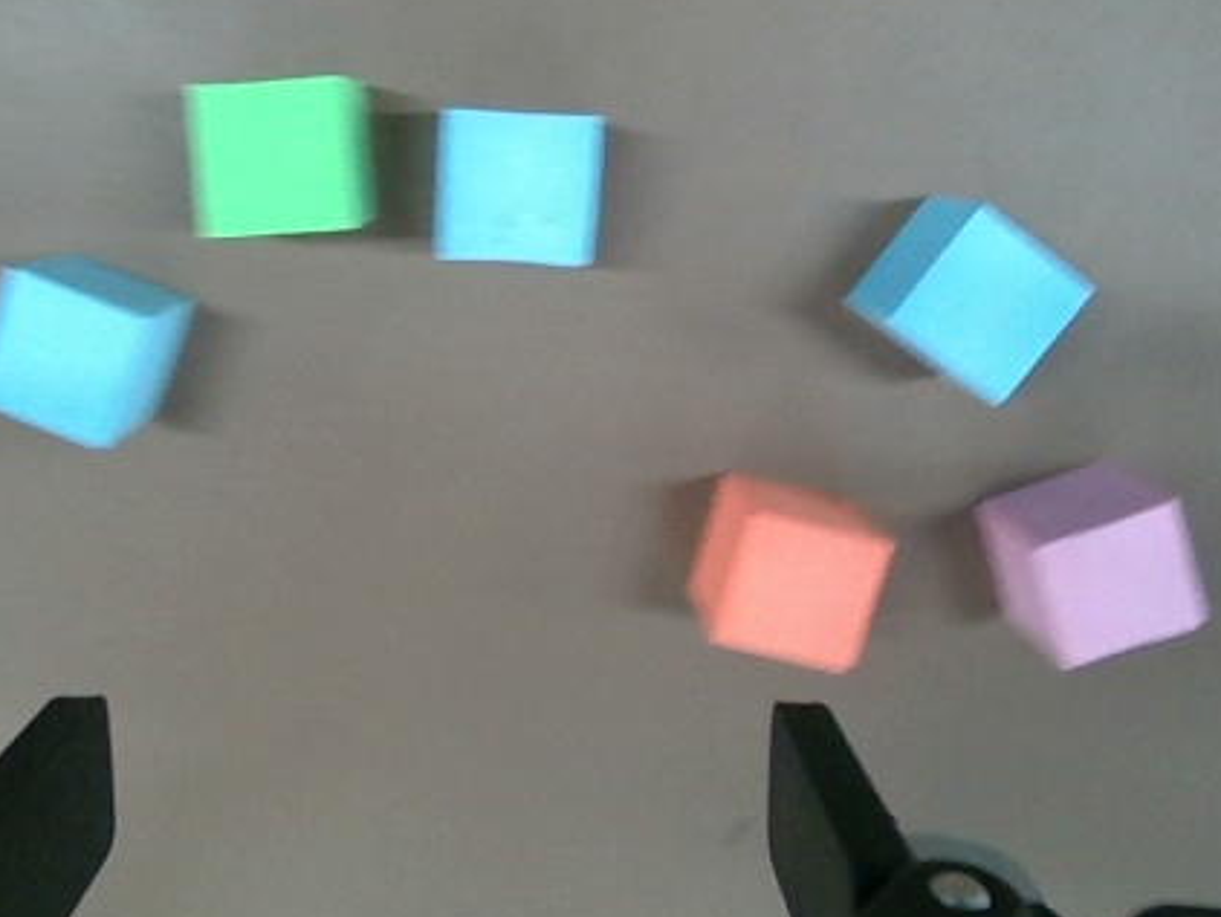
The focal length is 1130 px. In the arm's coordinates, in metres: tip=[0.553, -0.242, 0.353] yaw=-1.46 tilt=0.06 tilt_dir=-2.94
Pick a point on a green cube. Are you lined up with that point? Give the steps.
Green cube: pixel (279, 143)
Where the gripper would land: (483, 361)
Error right in the picture ≈ -0.077 m
Error up in the picture ≈ 0.100 m
Picture right, in the arm's axes = (cos(yaw), sin(yaw)) = (cos(-1.46), sin(-1.46)) = (0.111, -0.994)
Picture up, in the arm's axes = (-sin(yaw), cos(yaw)) = (0.994, 0.111)
Move = error right · picture right + error up · picture up = -0.077 · (0.111, -0.994) + 0.100 · (0.994, 0.111) = (0.091, 0.088) m
Goal = tip + move = (0.553, -0.242) + (0.091, 0.088) = (0.644, -0.154) m
Length of the move = √(0.091² + 0.088²) = 0.127 m
Lined up (within 0.02 m)? 0.127 ≥ 0.02, so no
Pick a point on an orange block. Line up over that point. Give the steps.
Orange block: pixel (794, 562)
Where the gripper would land: (483, 361)
Error right in the picture ≈ 0.131 m
Error up in the picture ≈ -0.079 m
Picture right, in the arm's axes = (cos(yaw), sin(yaw)) = (cos(-1.46), sin(-1.46)) = (0.111, -0.994)
Picture up, in the arm's axes = (-sin(yaw), cos(yaw)) = (0.994, 0.111)
Move = error right · picture right + error up · picture up = 0.131 · (0.111, -0.994) + (-0.079) · (0.994, 0.111) = (-0.064, -0.139) m
Goal = tip + move = (0.553, -0.242) + (-0.064, -0.139) = (0.489, -0.381) m
Length of the move = √((-0.064)² + (-0.139)²) = 0.153 m
Lined up already (within 0.02 m)? 0.153 ≥ 0.02, so no
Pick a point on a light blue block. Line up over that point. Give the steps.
Light blue block: pixel (516, 172)
Where the gripper would land: (483, 361)
Error right in the picture ≈ 0.016 m
Error up in the picture ≈ 0.087 m
Picture right, in the arm's axes = (cos(yaw), sin(yaw)) = (cos(-1.46), sin(-1.46)) = (0.111, -0.994)
Picture up, in the arm's axes = (-sin(yaw), cos(yaw)) = (0.994, 0.111)
Move = error right · picture right + error up · picture up = 0.016 · (0.111, -0.994) + 0.087 · (0.994, 0.111) = (0.088, -0.006) m
Goal = tip + move = (0.553, -0.242) + (0.088, -0.006) = (0.641, -0.248) m
Length of the move = √(0.088² + (-0.006)²) = 0.088 m
Lined up already (within 0.02 m)? 0.088 ≥ 0.02, so no
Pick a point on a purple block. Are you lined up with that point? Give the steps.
Purple block: pixel (1089, 545)
Where the gripper would land: (483, 361)
Error right in the picture ≈ 0.258 m
Error up in the picture ≈ -0.075 m
Picture right, in the arm's axes = (cos(yaw), sin(yaw)) = (cos(-1.46), sin(-1.46)) = (0.111, -0.994)
Picture up, in the arm's axes = (-sin(yaw), cos(yaw)) = (0.994, 0.111)
Move = error right · picture right + error up · picture up = 0.258 · (0.111, -0.994) + (-0.075) · (0.994, 0.111) = (-0.046, -0.265) m
Goal = tip + move = (0.553, -0.242) + (-0.046, -0.265) = (0.507, -0.507) m
Length of the move = √((-0.046)² + (-0.265)²) = 0.269 m
Lined up (within 0.02 m)? 0.269 ≥ 0.02, so no
